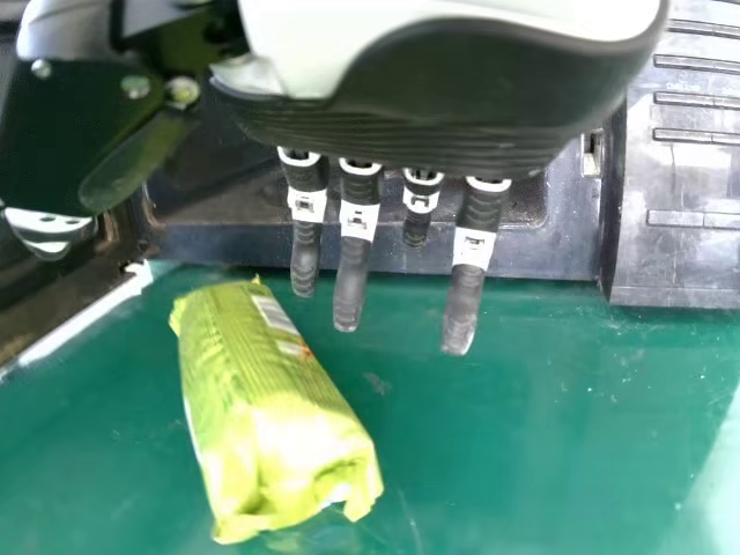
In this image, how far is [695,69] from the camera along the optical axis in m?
0.15

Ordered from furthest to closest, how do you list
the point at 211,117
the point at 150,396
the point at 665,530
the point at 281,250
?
the point at 211,117, the point at 281,250, the point at 150,396, the point at 665,530

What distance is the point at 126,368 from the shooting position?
21.1 cm

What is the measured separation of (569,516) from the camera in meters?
0.11

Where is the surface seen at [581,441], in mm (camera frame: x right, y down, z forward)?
(75, 74, 143)

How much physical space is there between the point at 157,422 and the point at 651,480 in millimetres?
208

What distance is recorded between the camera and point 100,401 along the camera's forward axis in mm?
183

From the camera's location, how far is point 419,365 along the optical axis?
20.2cm

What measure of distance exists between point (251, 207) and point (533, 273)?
217 mm

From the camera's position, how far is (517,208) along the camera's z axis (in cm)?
26.2

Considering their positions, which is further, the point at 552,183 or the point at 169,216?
the point at 169,216

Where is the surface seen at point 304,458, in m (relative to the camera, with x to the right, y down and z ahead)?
(-0.023, 0.059, 0.111)

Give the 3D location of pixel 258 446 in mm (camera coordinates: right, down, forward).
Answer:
(-36, 55, 109)

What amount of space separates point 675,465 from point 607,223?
13.8cm

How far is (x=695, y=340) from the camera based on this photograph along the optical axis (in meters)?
0.19

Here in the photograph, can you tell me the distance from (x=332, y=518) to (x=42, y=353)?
0.24 meters

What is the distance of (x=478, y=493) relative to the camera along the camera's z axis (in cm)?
12.8

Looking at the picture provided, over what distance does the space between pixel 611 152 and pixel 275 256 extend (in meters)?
0.23

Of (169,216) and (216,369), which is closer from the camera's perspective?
(216,369)

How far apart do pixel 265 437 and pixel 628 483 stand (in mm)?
122

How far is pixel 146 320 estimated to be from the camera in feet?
0.85

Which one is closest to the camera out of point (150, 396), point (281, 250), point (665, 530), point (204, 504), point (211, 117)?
point (665, 530)

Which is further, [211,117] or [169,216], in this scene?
[211,117]
